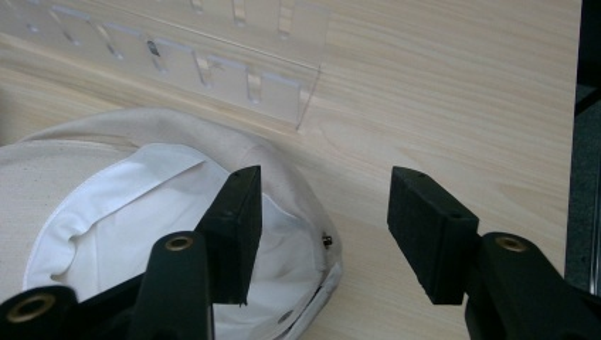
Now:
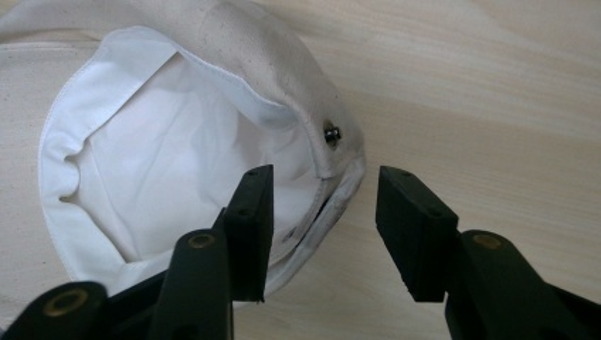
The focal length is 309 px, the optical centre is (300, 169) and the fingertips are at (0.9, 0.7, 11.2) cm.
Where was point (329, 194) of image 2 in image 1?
[320, 283]
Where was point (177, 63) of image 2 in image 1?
[196, 170]
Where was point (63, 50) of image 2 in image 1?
[107, 150]
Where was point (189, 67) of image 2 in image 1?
[205, 174]
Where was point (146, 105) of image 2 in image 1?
[157, 200]
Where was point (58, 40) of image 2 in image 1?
[105, 142]
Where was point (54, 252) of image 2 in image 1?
out of view
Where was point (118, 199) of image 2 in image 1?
[107, 282]
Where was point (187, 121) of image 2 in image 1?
[192, 219]
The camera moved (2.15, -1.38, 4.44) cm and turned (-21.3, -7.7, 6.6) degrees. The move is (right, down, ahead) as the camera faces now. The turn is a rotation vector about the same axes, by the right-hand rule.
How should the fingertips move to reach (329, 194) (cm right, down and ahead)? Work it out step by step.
In image 1: (320, 283)
Lens distortion: small
With the camera's turn undone = (320, 283) rotated by (21.3, 7.7, -6.6) degrees = (366, 159)
Parallax in x = 366 − 329 = 37 px
Pixels from centre = 366 − 300 = 66 px
Depth = (focal length × move right − pixels from centre × move ahead) ÷ parallax = (309 × 2.15 − 66 × 4.44) ÷ 37 = (664.35 − 293.04) ÷ 37 = 371.31 ÷ 37 = 10.0 cm
Right of the camera = (x − centre x) × depth ÷ focal length = (329 − 300) × 10.0 ÷ 309 = 0.9 cm
Down from the camera = (y − centre y) × depth ÷ focal length = (194 − 169) × 10.0 ÷ 309 = 0.8 cm
Offset = (right, down, depth) − fingertips = (0.9, 0.8, 10.0) − (0.9, 0.7, 11.2) = (0.0, 0.1, -1.2) cm
Would closing now pinch that exact spot? yes
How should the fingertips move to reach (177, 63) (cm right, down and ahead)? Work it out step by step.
In image 1: (196, 170)
Lens distortion: small
With the camera's turn undone = (196, 170) rotated by (21.3, 7.7, -6.6) degrees = (230, 62)
Parallax in x = 230 − 177 = 53 px
Pixels from centre = 230 − 300 = -70 px
Depth = (focal length × move right − pixels from centre × move ahead) ÷ parallax = (309 × 2.15 − (-70) × 4.44) ÷ 53 = (664.35 − (-310.8)) ÷ 53 = 975.15 ÷ 53 = 18.4 cm
Right of the camera = (x − centre x) × depth ÷ focal length = (177 − 300) × 18.4 ÷ 309 = -7.3 cm
Down from the camera = (y − centre y) × depth ÷ focal length = (63 − 169) × 18.4 ÷ 309 = -6.3 cm
Offset = (right, down, depth) − fingertips = (-7.3, -6.3, 18.4) − (0.9, 0.7, 11.2) = (-8.2, -7.0, 7.2) cm
Would closing now pinch that exact spot? no
